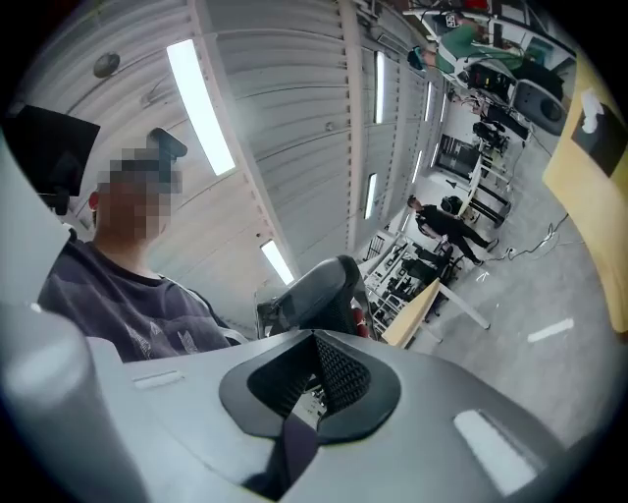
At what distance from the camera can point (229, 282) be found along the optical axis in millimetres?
2236

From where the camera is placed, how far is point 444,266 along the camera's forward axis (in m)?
2.911

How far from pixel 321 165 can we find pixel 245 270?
7.006 ft

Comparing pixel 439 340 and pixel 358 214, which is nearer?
pixel 439 340

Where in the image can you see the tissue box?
(595,125)

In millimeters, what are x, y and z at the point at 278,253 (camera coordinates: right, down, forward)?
(-527, -29, 2131)

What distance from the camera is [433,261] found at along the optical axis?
3.112m

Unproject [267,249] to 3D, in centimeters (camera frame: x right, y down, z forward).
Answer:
(-62.9, -9.3, 194.1)

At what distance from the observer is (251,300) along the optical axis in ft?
9.453

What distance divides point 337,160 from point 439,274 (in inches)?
130.65

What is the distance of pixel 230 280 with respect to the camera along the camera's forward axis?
2232 millimetres

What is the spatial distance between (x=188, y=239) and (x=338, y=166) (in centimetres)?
256.9

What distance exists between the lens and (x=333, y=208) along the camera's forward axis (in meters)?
3.024

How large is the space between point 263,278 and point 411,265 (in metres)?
3.540

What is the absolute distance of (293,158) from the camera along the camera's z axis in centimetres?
181.2

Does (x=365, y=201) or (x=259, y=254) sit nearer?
(x=259, y=254)

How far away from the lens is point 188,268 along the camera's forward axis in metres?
1.626

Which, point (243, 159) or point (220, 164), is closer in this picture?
point (220, 164)
